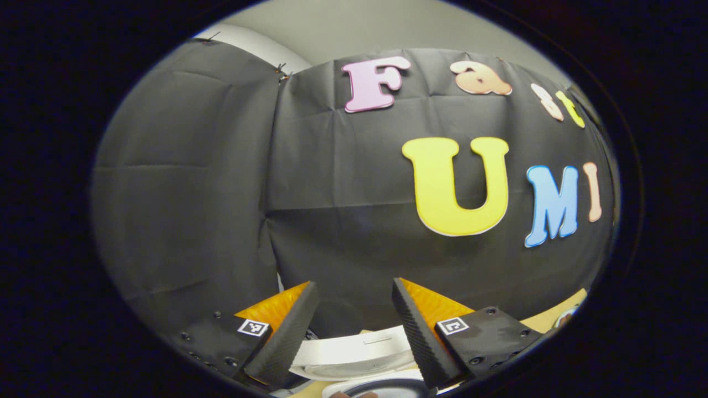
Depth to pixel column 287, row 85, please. 0.744 m.
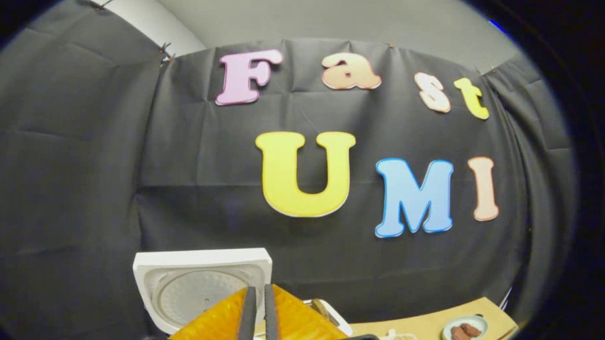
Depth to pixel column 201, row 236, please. 0.678 m.
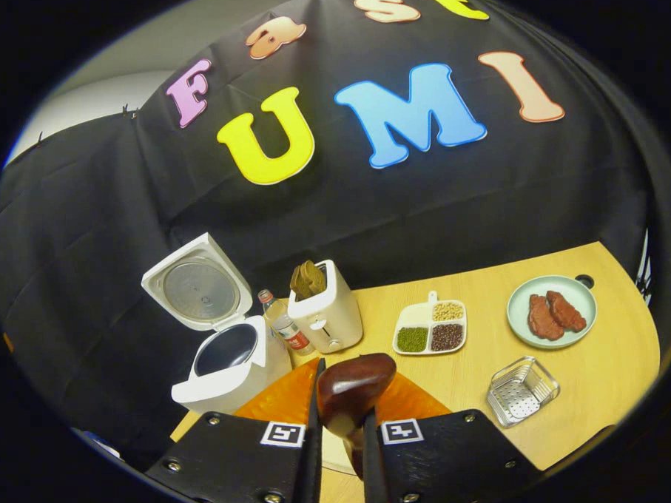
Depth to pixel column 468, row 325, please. 0.431 m.
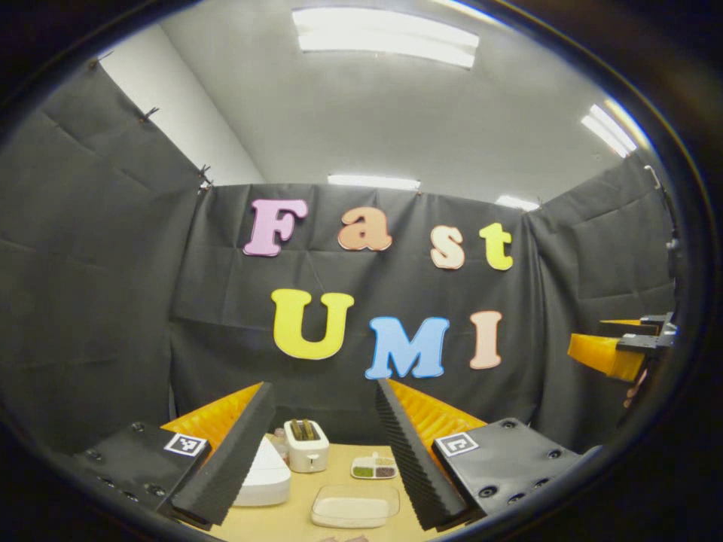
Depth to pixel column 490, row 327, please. 0.969 m.
